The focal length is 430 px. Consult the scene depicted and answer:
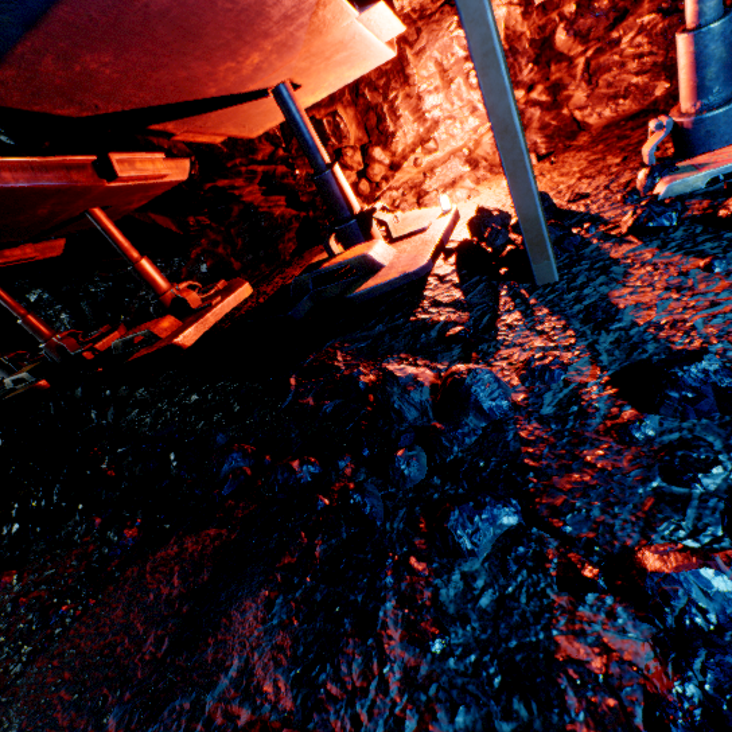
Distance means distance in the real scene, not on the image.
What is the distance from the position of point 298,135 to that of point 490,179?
2.51 m

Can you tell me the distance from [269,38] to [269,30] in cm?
8

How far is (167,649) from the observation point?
4.80 feet

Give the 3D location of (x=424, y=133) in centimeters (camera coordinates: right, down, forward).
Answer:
(70, -282, 519)

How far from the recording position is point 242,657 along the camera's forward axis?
52.3 inches

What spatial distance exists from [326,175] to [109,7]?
1955 millimetres

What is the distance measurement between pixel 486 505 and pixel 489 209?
2610mm

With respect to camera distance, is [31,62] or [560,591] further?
[31,62]

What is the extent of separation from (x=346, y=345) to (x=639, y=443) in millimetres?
1685

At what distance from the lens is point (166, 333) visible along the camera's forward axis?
466 cm

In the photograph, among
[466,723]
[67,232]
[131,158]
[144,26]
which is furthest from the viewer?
[67,232]

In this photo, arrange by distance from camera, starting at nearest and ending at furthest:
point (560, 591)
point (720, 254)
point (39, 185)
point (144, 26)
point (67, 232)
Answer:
1. point (560, 591)
2. point (720, 254)
3. point (144, 26)
4. point (39, 185)
5. point (67, 232)

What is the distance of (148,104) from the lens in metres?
2.75

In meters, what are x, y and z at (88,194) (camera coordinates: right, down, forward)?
(-2.68, -1.66, 4.00)

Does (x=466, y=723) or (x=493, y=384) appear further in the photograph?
(x=493, y=384)

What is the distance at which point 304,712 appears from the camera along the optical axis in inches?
44.8

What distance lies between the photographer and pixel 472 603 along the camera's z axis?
47.3 inches

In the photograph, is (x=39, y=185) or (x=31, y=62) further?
(x=39, y=185)

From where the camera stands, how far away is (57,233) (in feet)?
16.2

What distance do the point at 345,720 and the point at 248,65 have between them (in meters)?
3.38

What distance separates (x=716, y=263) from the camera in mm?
1805

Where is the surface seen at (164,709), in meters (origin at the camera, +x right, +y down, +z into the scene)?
(-0.60, 1.02, 1.28)

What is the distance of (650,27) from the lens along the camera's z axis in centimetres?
424
